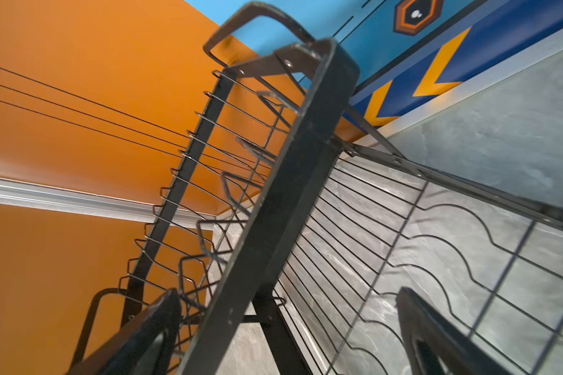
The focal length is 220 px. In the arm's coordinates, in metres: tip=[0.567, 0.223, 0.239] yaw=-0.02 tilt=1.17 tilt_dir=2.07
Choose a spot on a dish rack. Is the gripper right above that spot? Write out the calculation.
Dish rack: at (393, 267)
Where the gripper would land: (446, 292)
Error right in the image ≈ -0.050 m
Error up in the image ≈ 0.025 m
Image right, in the arm's axes = (cos(yaw), sin(yaw)) = (cos(-0.02), sin(-0.02)) = (1.000, -0.020)
Image up, in the arm's axes = (-sin(yaw), cos(yaw)) = (0.020, 1.000)
Move = error right × image right + error up × image up = -0.050 × (1.000, -0.020) + 0.025 × (0.020, 1.000) = (-0.050, 0.026) m
New position = tip + move = (0.567, 0.223) + (-0.050, 0.026) = (0.517, 0.249) m
Length of the move = √((-0.050)² + 0.026²) = 0.056 m
Lined up (within 0.02 m)? 0.056 ≥ 0.02, so no
